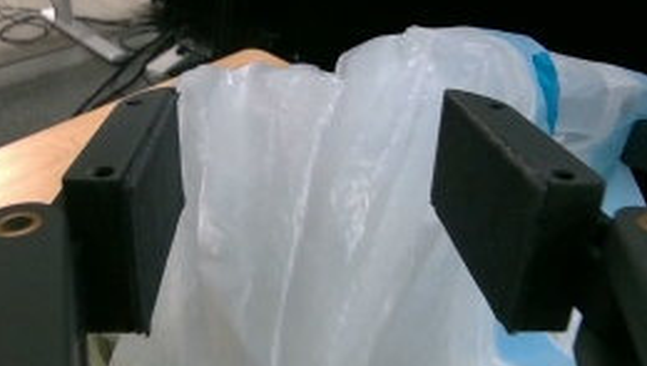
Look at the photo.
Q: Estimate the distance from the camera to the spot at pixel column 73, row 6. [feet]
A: 7.1 ft
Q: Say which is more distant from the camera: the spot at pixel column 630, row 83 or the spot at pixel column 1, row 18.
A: The spot at pixel column 1, row 18
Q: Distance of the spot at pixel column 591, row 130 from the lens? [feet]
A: 0.8 ft
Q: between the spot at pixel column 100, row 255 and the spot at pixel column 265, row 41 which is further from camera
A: The spot at pixel column 265, row 41
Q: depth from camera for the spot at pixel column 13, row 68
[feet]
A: 5.6 ft
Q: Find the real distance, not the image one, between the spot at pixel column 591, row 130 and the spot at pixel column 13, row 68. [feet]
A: 6.2 ft
